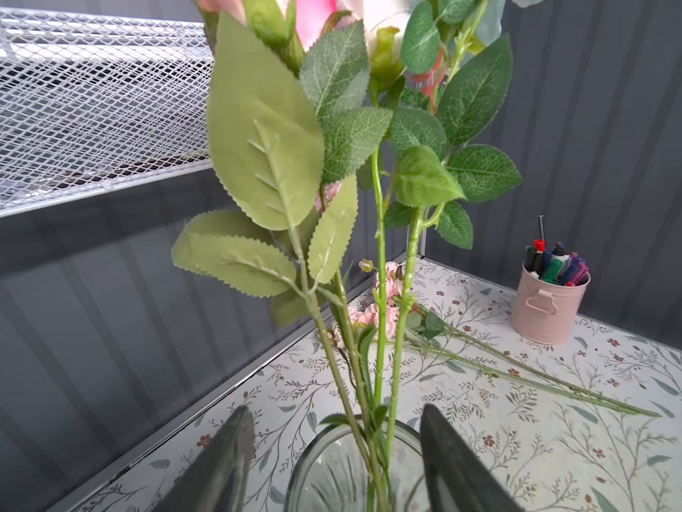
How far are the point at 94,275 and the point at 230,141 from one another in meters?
0.338

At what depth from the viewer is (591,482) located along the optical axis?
34.3 centimetres

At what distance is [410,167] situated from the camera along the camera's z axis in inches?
6.94

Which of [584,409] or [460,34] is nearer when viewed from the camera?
[460,34]

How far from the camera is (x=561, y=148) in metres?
0.548

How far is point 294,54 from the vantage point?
140mm

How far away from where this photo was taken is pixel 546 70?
1.711ft

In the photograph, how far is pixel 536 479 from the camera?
0.348 meters

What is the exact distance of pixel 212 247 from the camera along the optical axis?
12.0 cm

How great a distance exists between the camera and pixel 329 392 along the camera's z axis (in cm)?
46.0

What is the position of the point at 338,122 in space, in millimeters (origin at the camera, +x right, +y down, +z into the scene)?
(-1, -60, 137)

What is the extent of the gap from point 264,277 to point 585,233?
676 mm

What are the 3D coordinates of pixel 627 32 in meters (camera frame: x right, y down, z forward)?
(0.430, -0.315, 0.443)

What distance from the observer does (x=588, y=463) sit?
359 mm

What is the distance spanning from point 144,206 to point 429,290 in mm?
560

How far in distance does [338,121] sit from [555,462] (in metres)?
0.458

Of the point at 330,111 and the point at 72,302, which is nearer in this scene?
the point at 330,111

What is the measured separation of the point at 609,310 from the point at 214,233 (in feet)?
2.521

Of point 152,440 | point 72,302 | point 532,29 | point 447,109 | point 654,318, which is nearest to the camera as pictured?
point 447,109

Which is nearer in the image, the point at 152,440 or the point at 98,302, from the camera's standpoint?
the point at 98,302

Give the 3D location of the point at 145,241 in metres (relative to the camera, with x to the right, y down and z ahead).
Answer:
(-0.248, -0.017, 0.355)

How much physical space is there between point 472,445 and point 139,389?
464 millimetres

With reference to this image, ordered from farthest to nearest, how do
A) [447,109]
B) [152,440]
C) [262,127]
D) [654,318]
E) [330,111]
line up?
[654,318] > [152,440] > [447,109] > [330,111] > [262,127]
